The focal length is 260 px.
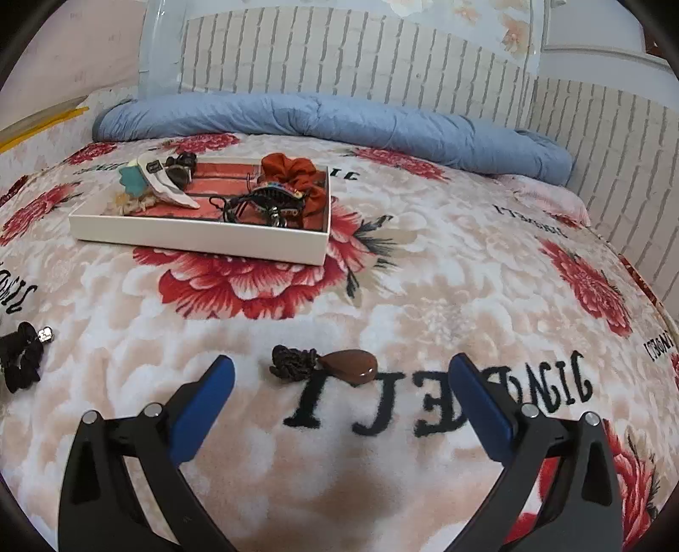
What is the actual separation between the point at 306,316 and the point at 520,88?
1.548 meters

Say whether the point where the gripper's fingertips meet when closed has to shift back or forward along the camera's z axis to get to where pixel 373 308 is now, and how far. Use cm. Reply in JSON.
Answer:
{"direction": "forward", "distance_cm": 8.6}

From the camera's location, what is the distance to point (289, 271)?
0.776 ft

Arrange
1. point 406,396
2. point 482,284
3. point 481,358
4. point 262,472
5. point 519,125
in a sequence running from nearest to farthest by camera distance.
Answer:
point 262,472 → point 406,396 → point 481,358 → point 482,284 → point 519,125

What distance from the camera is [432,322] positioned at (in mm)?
208

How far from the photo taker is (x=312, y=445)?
11.7 centimetres

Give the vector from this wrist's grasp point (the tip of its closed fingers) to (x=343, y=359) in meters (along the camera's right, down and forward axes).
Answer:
(0.001, 0.015, 0.035)

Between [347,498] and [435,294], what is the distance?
191 mm

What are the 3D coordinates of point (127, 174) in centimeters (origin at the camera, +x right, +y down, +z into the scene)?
(-26.6, -13.1, 22.7)

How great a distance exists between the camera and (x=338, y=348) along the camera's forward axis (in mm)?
178

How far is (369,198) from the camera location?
40.1cm

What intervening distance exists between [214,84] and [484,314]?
1415mm

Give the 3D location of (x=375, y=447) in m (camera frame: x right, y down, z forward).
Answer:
(0.020, 0.093, 0.122)

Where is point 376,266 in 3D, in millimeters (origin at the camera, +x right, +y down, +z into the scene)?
(36, -13, 262)

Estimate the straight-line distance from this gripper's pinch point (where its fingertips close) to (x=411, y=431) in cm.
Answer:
6.8

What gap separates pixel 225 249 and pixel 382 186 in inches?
12.77

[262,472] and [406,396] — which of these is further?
[406,396]

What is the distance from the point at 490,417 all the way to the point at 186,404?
0.102 meters

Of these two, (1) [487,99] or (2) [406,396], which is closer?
(2) [406,396]

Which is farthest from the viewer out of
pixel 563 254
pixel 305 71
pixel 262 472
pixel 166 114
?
pixel 305 71

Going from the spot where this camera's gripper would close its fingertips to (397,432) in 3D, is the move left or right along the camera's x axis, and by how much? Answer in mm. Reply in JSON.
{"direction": "right", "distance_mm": 32}

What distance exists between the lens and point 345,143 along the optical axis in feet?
2.424

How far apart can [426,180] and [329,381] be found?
1.676ft

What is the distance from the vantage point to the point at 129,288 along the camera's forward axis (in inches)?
6.97

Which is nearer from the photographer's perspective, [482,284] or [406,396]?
[406,396]

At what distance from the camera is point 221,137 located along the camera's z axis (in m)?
0.643

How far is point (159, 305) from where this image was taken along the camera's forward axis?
172mm
